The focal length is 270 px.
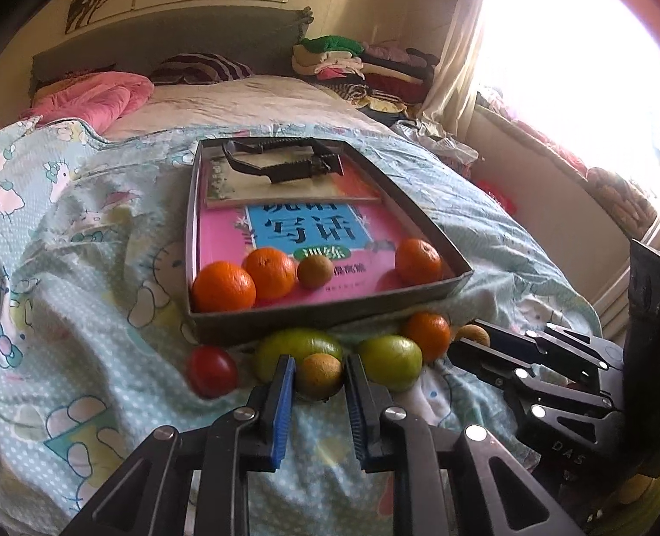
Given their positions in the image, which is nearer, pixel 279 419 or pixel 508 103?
pixel 279 419

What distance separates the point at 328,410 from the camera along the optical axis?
0.478 feet

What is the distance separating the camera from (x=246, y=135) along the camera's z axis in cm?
41.5

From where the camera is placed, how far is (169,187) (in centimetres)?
26.1

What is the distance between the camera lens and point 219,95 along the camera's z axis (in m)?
0.77

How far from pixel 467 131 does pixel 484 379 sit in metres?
1.98

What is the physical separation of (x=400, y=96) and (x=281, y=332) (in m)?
1.93

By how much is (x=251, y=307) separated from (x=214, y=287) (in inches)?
1.03

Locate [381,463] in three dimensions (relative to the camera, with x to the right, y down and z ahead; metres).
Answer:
(0.015, 0.056, 0.061)

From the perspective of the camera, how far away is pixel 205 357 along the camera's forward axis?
0.438 feet

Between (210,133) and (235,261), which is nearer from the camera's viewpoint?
(235,261)

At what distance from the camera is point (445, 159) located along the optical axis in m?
1.33

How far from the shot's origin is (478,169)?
154.3 centimetres

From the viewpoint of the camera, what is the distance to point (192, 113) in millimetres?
549

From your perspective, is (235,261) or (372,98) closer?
(235,261)

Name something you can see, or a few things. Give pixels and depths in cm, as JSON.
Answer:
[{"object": "orange", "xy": [426, 335], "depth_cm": 18.4}, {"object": "red tomato", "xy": [213, 372], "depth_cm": 13.0}, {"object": "small brown round fruit", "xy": [320, 376], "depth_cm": 10.6}, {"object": "grey tray", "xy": [324, 315], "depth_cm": 16.7}]

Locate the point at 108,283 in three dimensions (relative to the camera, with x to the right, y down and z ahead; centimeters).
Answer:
(-18.2, 0.8, 16.4)

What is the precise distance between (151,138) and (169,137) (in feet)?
0.13
